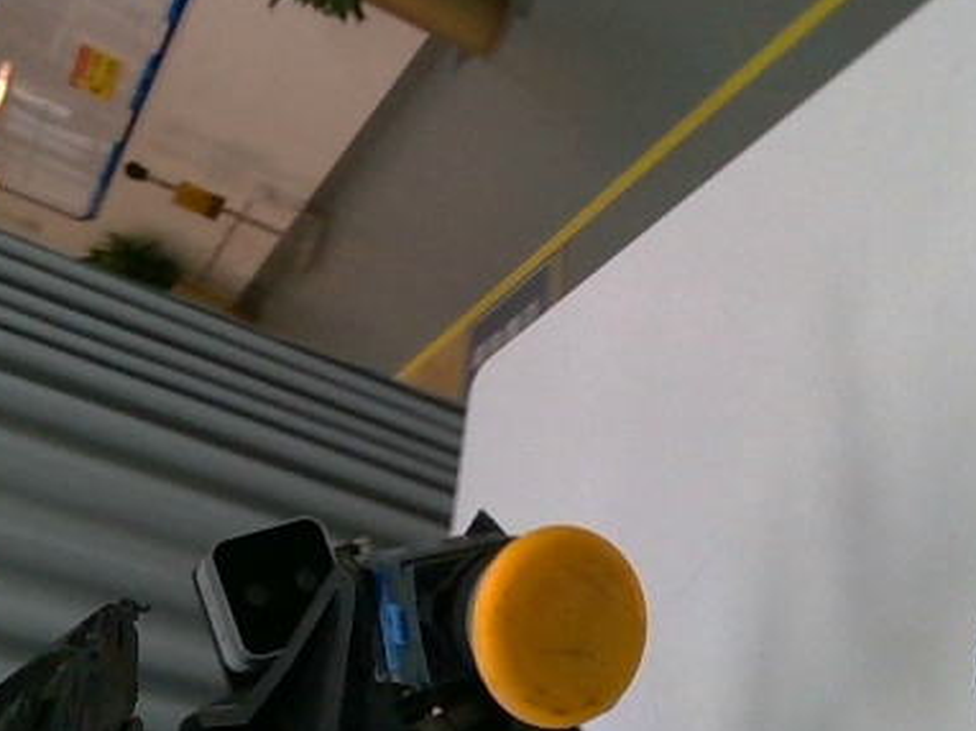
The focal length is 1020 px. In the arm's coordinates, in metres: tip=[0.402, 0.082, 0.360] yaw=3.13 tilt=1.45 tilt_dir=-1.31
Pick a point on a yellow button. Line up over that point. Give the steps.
Yellow button: at (560, 622)
Going straight down, the gripper lands: right of the picture
Gap right in the picture ≈ -0.047 m
Gap up in the picture ≈ 0.036 m
Picture right, in the arm's axes = (cos(yaw), sin(yaw)) = (cos(3.13), sin(3.13)) = (-1.000, 0.012)
Picture up, in the arm's axes = (-sin(yaw), cos(yaw)) = (-0.012, -1.000)
Move = gap right × picture right + gap up × picture up = -0.047 × (-1.000, 0.012) + 0.036 × (-0.012, -1.000) = (0.047, -0.037) m
Target = tip + move = (0.402, 0.082) + (0.047, -0.037) = (0.449, 0.045) m
Distance to move = √(0.047² + (-0.037)²) = 0.060 m
Lined up to begin with (within 0.02 m)? 0.060 ≥ 0.02, so no
